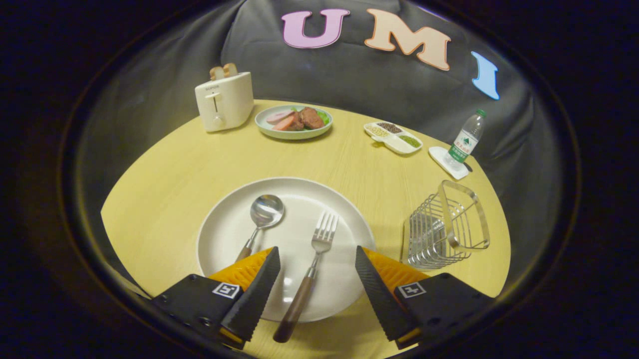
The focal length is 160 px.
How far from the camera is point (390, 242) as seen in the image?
216mm

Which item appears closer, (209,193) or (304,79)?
(209,193)

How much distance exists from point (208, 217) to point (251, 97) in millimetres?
469

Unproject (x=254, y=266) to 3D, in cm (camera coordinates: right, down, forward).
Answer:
(-5.2, 7.1, 10.3)

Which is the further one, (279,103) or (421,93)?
(279,103)

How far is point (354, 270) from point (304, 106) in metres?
0.524

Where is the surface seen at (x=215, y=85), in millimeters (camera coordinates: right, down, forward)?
(-259, -279, 252)

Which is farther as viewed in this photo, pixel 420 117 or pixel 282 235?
pixel 420 117

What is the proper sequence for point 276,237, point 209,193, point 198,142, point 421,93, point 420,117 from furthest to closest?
1. point 420,117
2. point 421,93
3. point 198,142
4. point 209,193
5. point 276,237

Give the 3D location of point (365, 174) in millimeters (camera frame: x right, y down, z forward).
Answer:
(86, -26, 318)

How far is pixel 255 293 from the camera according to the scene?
72mm

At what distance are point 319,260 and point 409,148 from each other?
1.261ft

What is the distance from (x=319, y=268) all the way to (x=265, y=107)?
62.1 cm

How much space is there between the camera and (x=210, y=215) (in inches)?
6.85

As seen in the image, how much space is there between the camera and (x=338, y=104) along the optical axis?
2.026 feet

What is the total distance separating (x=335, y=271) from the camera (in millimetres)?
173

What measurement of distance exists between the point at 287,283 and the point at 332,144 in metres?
0.339

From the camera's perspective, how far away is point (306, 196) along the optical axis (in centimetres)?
24.5

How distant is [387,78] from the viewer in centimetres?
45.4

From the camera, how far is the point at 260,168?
29.7 cm

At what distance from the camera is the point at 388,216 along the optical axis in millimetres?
251

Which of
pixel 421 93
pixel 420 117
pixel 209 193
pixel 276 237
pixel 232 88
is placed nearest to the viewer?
pixel 276 237

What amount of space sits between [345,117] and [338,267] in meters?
0.516
